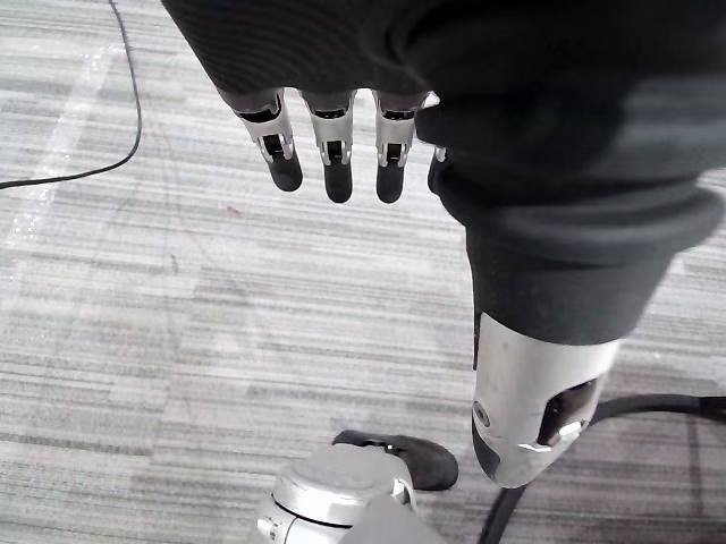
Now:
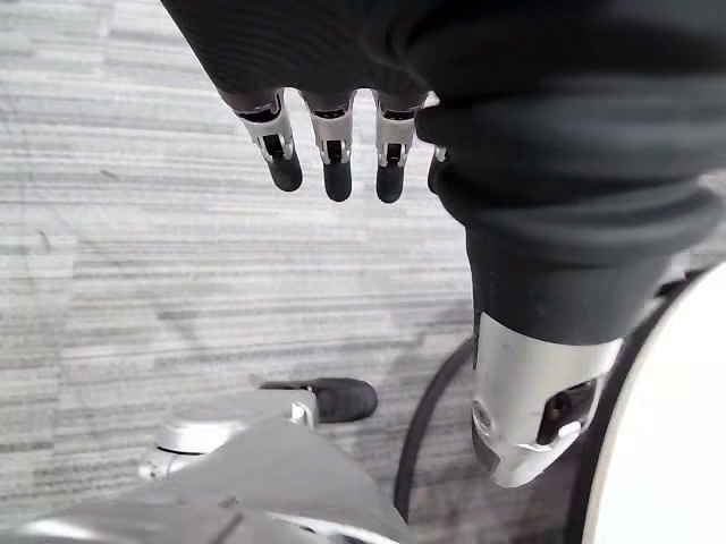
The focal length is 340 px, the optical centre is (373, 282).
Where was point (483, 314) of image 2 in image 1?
on the gripper
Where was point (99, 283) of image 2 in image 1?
[212, 308]
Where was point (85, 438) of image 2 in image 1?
[180, 452]
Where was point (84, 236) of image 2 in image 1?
[206, 263]
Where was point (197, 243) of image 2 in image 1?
[300, 280]
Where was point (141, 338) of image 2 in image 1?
[240, 364]
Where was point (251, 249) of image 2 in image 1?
[347, 291]
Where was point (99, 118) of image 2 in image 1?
[232, 159]
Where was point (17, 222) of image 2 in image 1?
[155, 245]
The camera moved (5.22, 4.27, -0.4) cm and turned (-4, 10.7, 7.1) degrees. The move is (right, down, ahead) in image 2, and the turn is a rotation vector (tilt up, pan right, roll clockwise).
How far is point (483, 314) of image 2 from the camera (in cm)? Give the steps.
Same point in image 1: it moves with the camera, so can't triangulate
Depth ≈ 7.9 cm
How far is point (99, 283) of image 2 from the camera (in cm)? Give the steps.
Same point in image 1: (212, 308)
Lens distortion: small
With the camera's turn undone = (212, 308) rotated by (4, -10.7, -7.1) degrees = (131, 312)
Shift in x = 131 - 99 = 32 px
Pixels from centre = 131 - 373 = -242 px
Depth = (focal length · move right - pixels from centre · move ahead) / shift = (340 · 5.22 - (-242) · (-0.4)) / 32 = (1774.8 - 96.8) / 32 = 1678 / 32 = 52.4 cm
